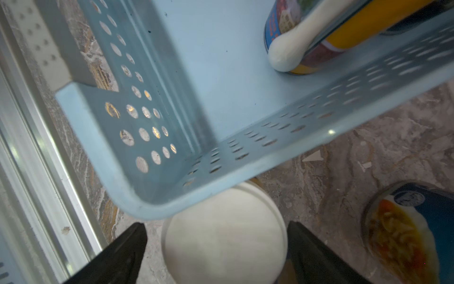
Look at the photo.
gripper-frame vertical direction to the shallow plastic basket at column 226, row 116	Up.
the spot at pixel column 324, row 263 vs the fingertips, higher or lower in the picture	Lower.
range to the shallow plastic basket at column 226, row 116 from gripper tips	3.4 inches.
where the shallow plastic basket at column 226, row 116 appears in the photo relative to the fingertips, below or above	Above.
